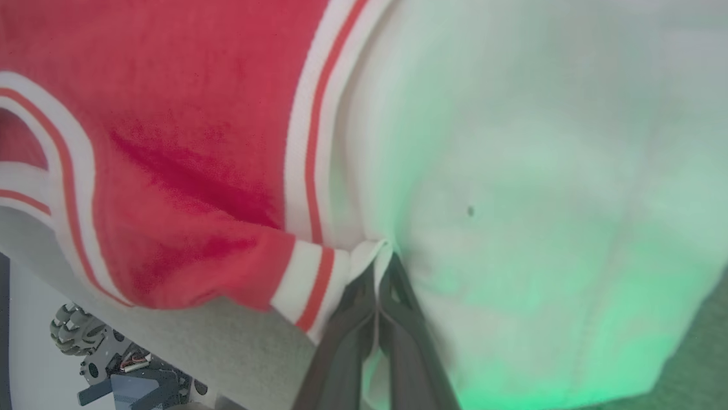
Along the viewing direction, how far away is the white sleeve located at <537, 167>?

7.2 centimetres

how far between the point at <683, 227> and the point at <17, 55>

21.0 centimetres

Depth estimate for the point at <566, 221>, please.

7.2 centimetres

I need to know: is the point at <675, 244> nearer the camera than the point at <294, 82> is?

yes

Is distance camera to the point at <17, 55> smaller than 27 centimetres?

yes

is the point at <683, 227> more distant from the lens than the point at <285, 101>

no

